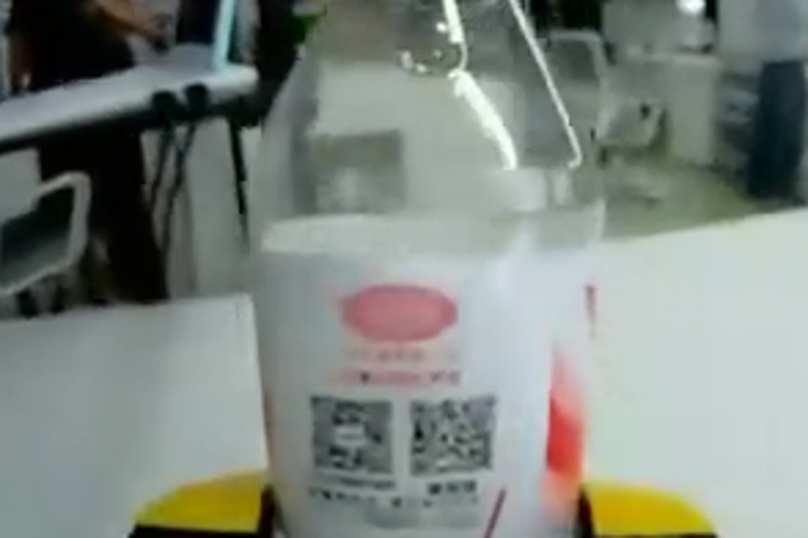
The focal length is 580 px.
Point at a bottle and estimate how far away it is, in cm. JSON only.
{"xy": [427, 193], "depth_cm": 7.4}
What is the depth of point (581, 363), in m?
0.082
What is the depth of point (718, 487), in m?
0.198
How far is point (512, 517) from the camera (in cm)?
7.7
